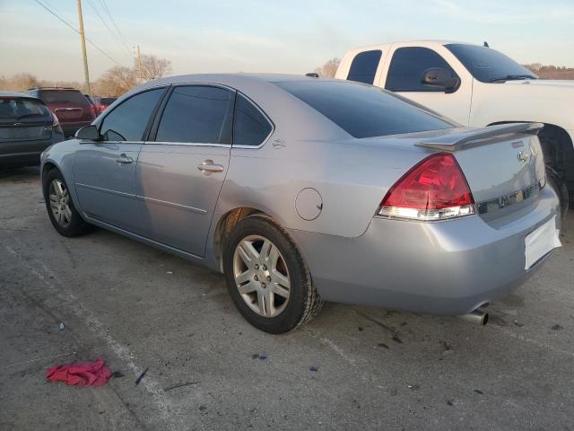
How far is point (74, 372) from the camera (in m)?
2.51
